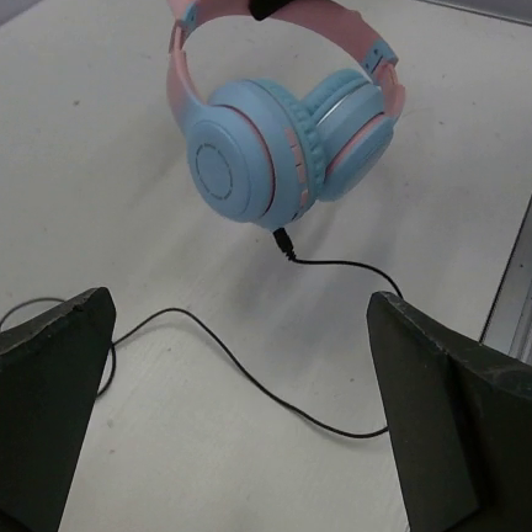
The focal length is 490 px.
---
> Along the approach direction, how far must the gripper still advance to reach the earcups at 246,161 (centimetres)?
About 11.5 cm.
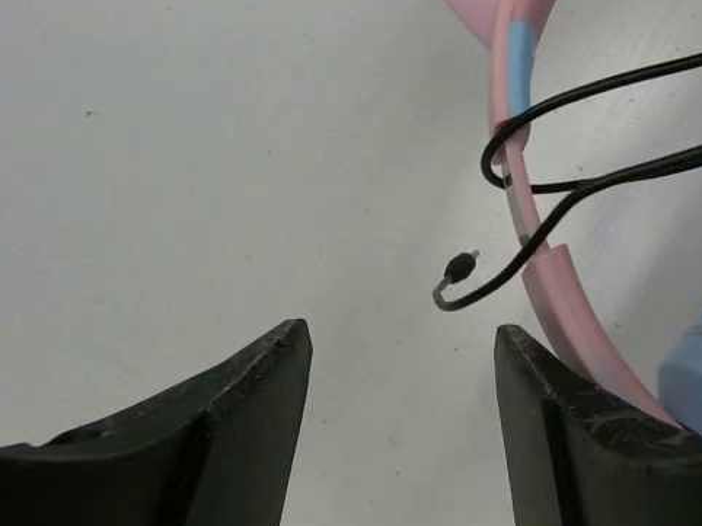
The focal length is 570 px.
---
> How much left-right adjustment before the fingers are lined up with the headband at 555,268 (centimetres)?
3.2 cm to the right.
